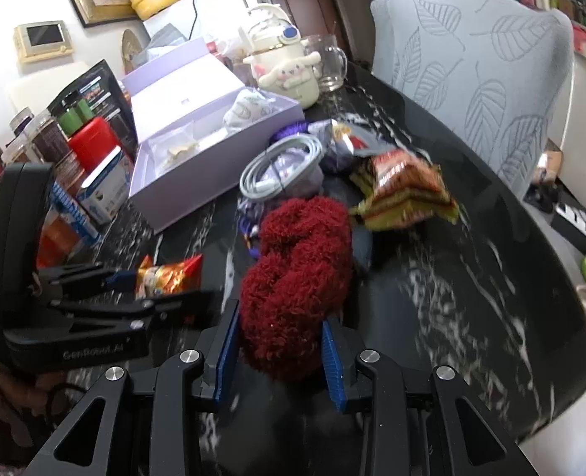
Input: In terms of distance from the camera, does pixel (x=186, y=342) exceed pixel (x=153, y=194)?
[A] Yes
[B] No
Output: [B]
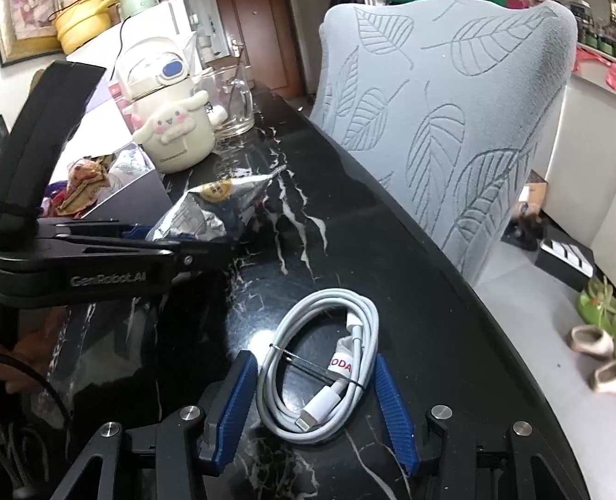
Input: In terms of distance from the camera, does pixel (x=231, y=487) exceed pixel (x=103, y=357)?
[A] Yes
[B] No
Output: [B]
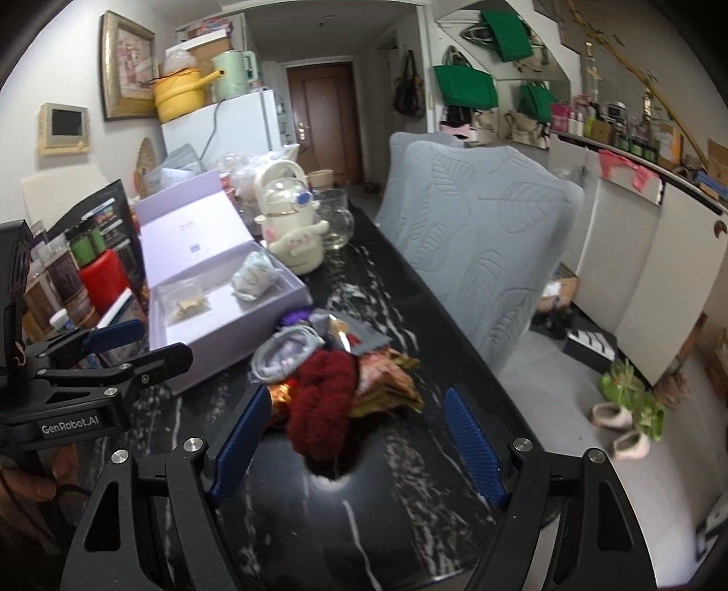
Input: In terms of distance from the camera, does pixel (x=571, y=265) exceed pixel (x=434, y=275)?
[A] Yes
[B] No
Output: [A]
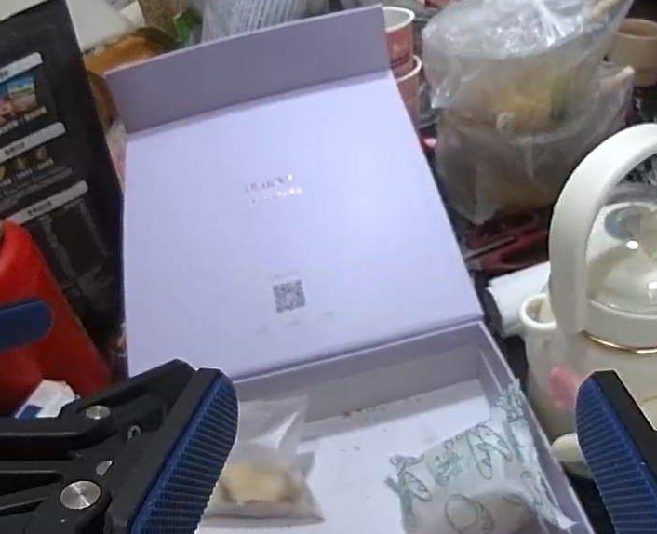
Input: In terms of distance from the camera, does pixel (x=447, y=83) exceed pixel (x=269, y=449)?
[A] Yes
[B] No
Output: [A]
